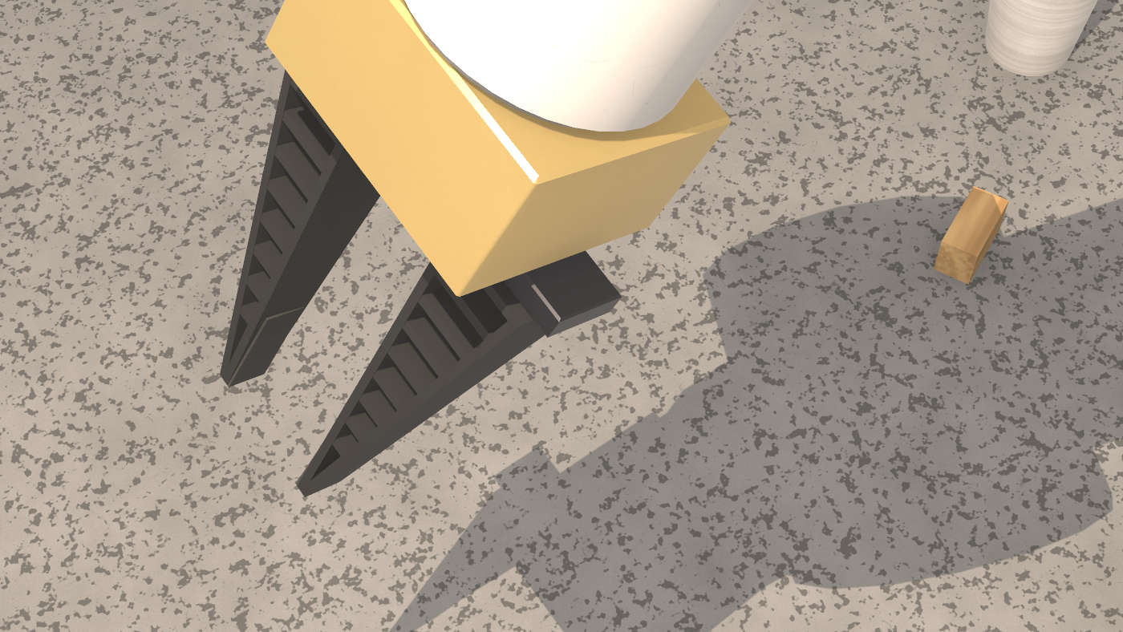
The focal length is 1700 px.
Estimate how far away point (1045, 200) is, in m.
0.878
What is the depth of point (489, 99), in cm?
29.7
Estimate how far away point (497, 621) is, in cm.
75.2
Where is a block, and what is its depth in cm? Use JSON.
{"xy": [970, 234], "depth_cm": 83.7}
